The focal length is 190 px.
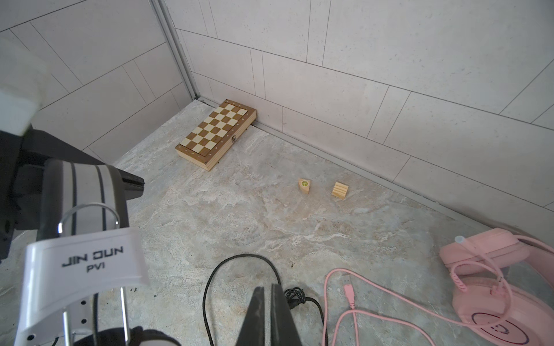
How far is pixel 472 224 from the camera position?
0.407 meters

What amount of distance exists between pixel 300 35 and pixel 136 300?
23.36 inches

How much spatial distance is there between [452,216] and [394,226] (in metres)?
0.129

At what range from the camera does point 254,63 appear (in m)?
0.511

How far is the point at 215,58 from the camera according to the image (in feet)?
1.910

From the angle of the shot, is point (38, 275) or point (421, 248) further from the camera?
point (421, 248)

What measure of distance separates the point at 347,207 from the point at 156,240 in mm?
443

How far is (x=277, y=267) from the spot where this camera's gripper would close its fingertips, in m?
0.317

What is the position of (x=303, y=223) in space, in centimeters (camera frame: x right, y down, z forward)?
(8.3, 8.0, 43.7)

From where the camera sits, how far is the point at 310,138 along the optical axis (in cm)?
57.1

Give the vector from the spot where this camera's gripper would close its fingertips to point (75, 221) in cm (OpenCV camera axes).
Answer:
(-9.8, -3.4, 0.6)

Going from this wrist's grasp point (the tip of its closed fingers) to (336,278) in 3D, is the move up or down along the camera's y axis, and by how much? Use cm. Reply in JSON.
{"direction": "down", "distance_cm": 11.6}

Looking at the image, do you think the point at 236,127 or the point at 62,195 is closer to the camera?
the point at 62,195

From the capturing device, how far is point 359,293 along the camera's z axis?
1.174 ft

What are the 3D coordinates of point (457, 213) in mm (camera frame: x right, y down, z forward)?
(414, 56, 422)

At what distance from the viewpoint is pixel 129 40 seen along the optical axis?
0.550 metres

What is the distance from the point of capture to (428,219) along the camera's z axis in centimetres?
41.7

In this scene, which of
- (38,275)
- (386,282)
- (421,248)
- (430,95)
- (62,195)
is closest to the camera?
(38,275)

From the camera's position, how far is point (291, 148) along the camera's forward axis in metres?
0.556

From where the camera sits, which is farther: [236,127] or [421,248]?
[236,127]

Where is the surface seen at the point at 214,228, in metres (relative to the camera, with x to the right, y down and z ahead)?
(-0.121, 0.092, 0.448)

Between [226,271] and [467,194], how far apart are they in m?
0.521

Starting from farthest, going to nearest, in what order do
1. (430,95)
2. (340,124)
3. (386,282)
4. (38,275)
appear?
(340,124)
(386,282)
(430,95)
(38,275)

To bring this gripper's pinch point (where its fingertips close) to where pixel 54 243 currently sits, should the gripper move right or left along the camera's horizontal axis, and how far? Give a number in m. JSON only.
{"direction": "left", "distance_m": 0.096}

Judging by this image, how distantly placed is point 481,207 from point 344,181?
0.271 metres

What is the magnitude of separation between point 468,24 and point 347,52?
6.30 inches

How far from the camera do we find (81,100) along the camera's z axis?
1.714 ft
